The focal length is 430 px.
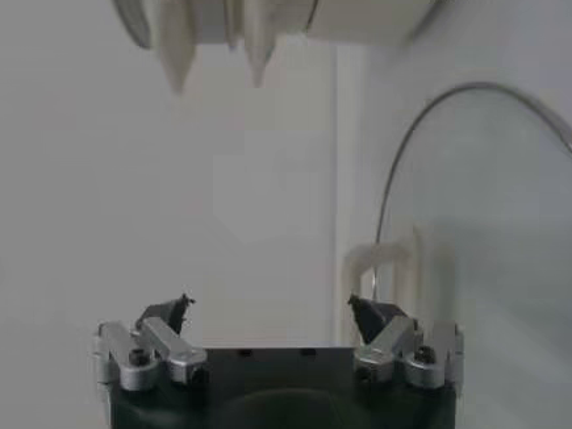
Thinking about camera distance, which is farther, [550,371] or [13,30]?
[13,30]

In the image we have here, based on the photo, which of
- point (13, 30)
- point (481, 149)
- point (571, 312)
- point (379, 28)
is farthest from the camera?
point (13, 30)

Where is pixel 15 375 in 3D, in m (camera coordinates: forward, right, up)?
(0.573, -0.378, -0.225)

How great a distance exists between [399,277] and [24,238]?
499mm

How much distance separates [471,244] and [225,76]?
455mm

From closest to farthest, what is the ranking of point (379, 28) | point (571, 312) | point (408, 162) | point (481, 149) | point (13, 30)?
point (571, 312)
point (481, 149)
point (379, 28)
point (408, 162)
point (13, 30)

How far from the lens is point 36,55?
0.572m

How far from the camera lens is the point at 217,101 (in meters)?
0.615

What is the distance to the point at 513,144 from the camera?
230 millimetres

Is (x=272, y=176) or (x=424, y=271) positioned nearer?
(x=424, y=271)

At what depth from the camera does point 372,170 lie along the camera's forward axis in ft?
1.506

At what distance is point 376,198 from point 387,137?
2.46 inches

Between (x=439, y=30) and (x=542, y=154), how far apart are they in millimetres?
143

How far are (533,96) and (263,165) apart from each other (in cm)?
43.9

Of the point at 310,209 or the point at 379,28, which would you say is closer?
the point at 379,28

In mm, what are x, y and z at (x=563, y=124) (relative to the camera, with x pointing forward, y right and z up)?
(199, 121, 39)

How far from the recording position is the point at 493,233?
24.6 cm

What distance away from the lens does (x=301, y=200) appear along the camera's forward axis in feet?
2.081

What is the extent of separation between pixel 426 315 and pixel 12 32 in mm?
633

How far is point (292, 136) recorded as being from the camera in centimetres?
63.3

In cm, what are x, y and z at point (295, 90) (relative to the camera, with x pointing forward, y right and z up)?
(63.2, 1.2, 18.1)

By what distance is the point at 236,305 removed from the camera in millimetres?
625

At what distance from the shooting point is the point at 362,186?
1.628 ft
